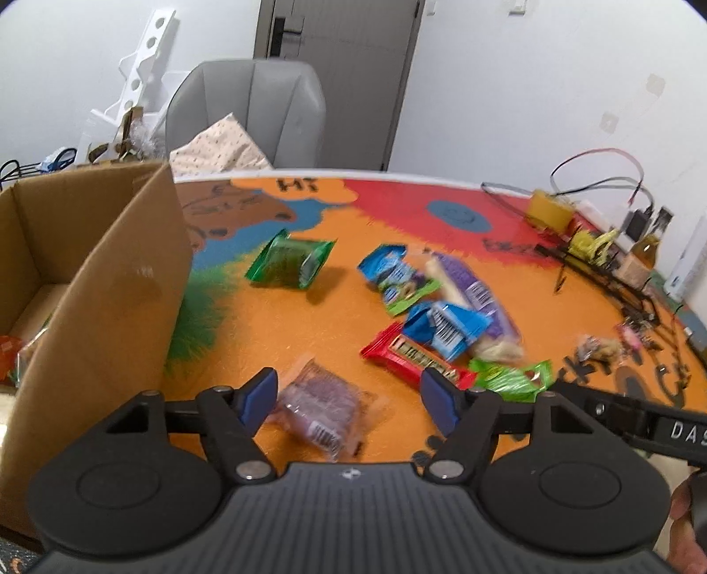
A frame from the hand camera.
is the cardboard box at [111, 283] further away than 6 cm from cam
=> yes
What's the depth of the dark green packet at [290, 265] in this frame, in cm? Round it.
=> around 24 cm
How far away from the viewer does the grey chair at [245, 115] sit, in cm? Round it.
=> around 85 cm
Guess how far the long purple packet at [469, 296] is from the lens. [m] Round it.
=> around 0.24 m
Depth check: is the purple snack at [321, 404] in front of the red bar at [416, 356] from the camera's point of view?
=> yes
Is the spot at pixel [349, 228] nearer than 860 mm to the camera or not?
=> yes
